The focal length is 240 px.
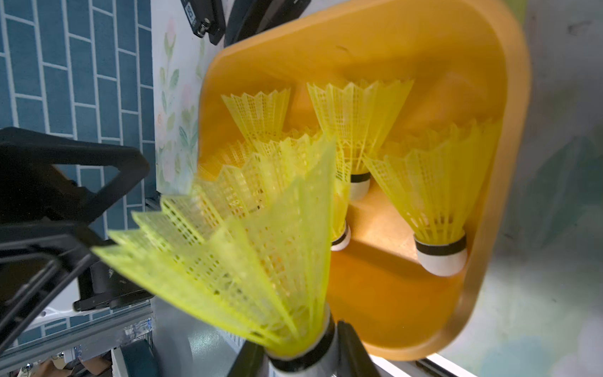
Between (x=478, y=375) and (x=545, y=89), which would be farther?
(x=478, y=375)

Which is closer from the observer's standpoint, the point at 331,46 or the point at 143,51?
the point at 331,46

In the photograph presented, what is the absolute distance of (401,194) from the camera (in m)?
0.134

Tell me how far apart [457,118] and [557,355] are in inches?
5.05

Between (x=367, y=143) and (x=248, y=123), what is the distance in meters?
0.114

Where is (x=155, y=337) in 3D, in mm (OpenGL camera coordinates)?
(-406, -386, -638)

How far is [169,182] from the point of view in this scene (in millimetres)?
499

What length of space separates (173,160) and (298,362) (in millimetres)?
490

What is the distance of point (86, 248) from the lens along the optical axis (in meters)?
0.101

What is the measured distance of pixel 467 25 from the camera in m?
0.104

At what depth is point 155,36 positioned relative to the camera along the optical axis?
50.1 centimetres

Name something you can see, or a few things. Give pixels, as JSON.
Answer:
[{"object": "held shuttlecock", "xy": [247, 253]}]

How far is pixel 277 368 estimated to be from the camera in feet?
0.232

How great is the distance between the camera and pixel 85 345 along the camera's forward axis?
0.590m

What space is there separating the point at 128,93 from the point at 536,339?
30.55 inches

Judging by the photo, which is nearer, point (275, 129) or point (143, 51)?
point (275, 129)

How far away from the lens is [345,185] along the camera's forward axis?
0.174 metres

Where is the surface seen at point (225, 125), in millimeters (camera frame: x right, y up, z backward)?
(-79, 61, -248)
